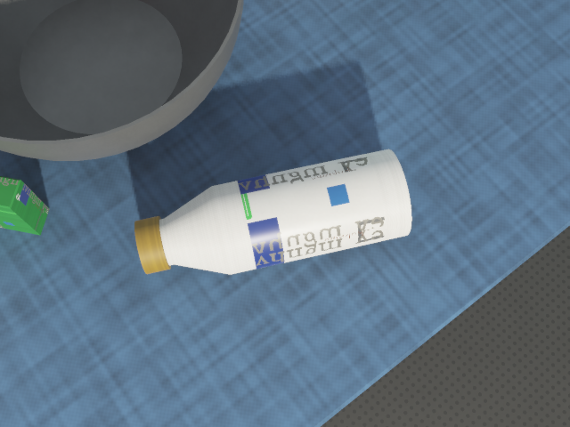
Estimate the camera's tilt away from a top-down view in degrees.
20°
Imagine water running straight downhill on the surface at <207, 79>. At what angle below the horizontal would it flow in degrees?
85°
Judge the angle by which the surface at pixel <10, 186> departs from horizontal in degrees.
0°
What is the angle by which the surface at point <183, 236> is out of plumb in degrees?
63°
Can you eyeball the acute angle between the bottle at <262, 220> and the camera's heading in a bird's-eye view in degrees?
76°
